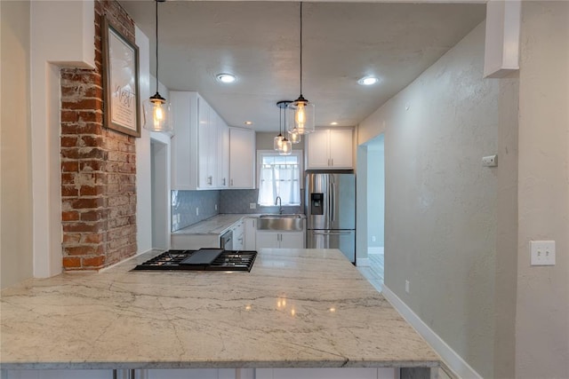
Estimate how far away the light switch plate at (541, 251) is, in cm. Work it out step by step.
Edges: (542, 240), (542, 266)
Physical size ≈ 12.1 cm
Size in the image = 266 − 240 = 26 px
Focal length ≈ 280 px
Distance = focal length × physical size / size in the image = 280 × 12.1 / 26 = 130.3 cm
